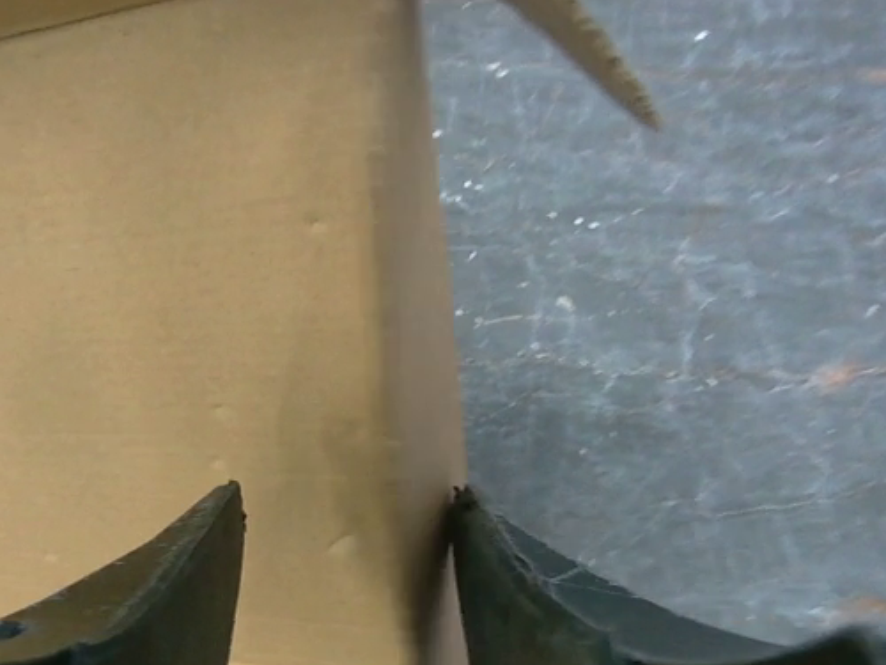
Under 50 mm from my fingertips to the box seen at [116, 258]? No
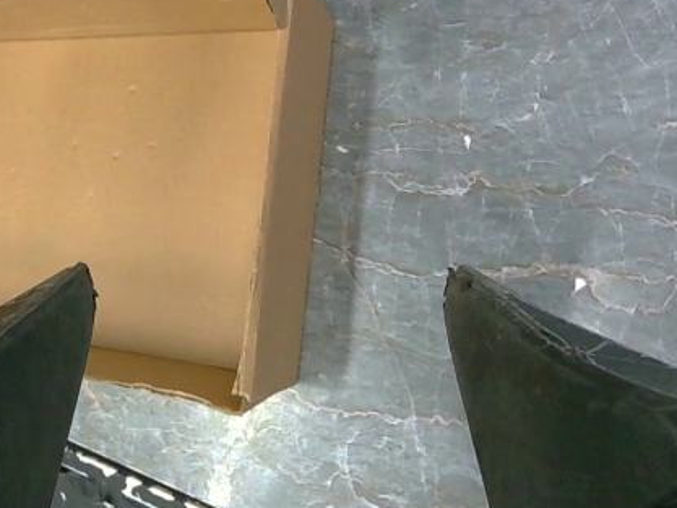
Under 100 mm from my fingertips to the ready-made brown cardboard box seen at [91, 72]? No
